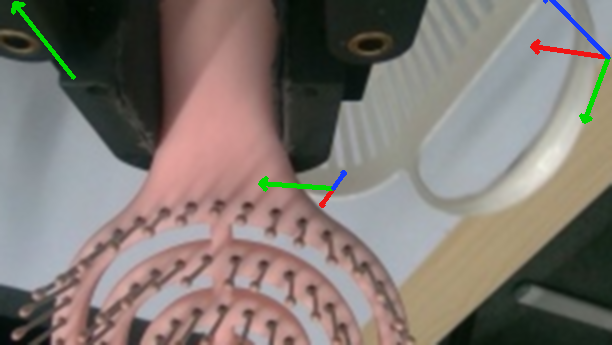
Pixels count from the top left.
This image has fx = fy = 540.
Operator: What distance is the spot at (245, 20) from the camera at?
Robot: 3.2 inches
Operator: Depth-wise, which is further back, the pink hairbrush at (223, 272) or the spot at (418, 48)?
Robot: the spot at (418, 48)
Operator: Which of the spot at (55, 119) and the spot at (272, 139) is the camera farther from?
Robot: the spot at (55, 119)
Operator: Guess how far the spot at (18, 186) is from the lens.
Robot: 14.3 inches
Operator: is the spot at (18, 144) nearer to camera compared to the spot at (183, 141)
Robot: nope
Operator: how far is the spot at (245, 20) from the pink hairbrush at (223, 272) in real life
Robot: 1.6 inches
